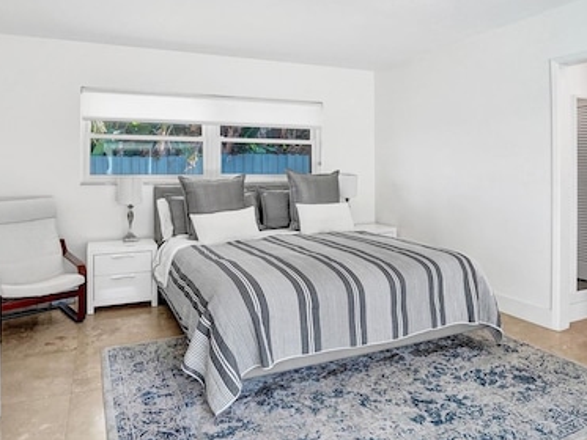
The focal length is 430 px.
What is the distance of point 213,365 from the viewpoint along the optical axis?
2.29m

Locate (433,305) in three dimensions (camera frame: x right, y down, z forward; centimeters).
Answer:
(89, 53, 292)

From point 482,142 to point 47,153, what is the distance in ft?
13.5

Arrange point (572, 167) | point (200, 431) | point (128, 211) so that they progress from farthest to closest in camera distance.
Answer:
point (128, 211), point (572, 167), point (200, 431)

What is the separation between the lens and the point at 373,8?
10.6 ft

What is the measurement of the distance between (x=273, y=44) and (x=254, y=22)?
0.68m

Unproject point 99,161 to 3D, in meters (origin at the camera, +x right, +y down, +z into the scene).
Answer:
(-1.98, -0.61, 4.23)

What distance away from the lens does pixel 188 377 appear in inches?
106

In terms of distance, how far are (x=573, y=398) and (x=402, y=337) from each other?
925 mm

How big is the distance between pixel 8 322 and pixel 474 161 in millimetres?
4364

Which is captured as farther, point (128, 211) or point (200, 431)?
point (128, 211)

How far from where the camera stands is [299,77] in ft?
16.5

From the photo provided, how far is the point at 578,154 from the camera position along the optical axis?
4239 millimetres

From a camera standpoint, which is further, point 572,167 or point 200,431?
point 572,167

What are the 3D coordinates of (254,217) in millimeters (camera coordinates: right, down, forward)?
(-381, -40, 4028)

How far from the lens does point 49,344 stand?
10.2 feet

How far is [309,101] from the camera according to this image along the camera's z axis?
5.11 metres

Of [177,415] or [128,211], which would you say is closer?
[177,415]

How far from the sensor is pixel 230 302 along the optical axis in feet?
7.79

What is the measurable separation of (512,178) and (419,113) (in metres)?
1.36

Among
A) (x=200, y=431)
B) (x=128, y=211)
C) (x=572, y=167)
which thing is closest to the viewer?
(x=200, y=431)

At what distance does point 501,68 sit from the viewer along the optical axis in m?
3.83

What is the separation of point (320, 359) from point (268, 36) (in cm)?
285
